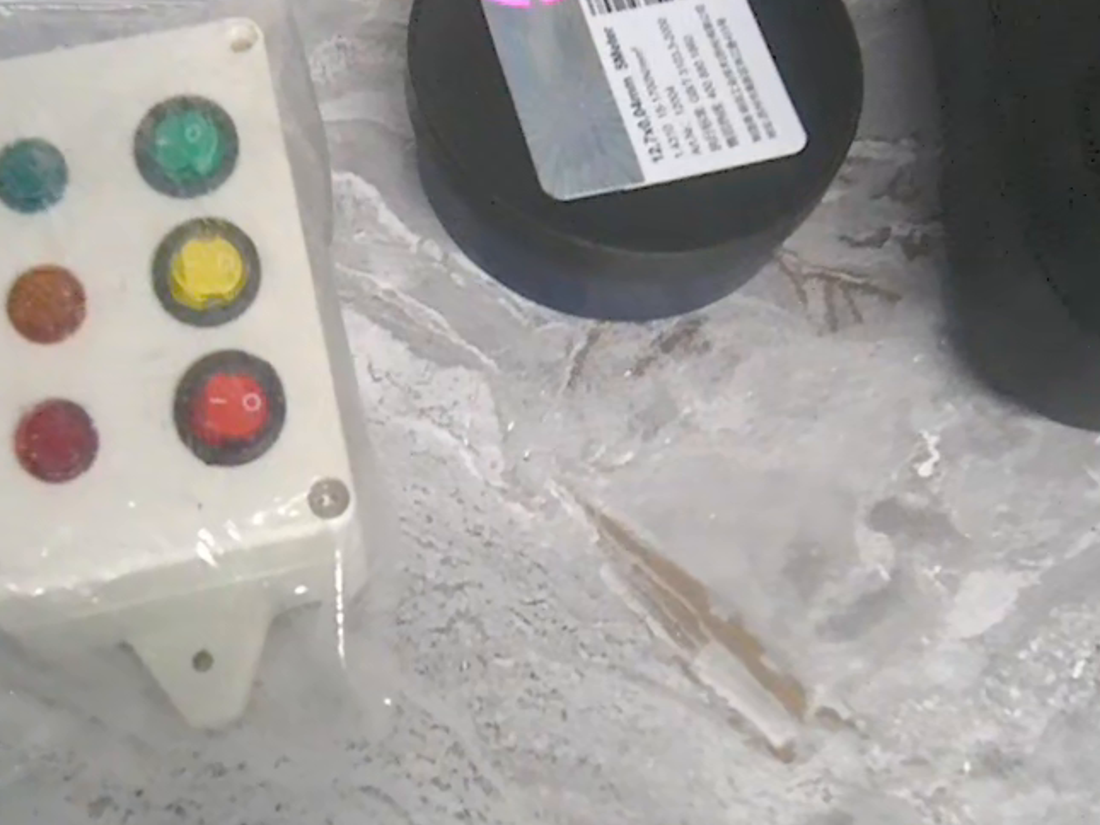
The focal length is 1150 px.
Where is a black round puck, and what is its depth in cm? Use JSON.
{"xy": [635, 118], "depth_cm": 20.3}
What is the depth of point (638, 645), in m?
0.193
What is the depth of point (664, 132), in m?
0.202
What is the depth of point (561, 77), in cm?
20.6
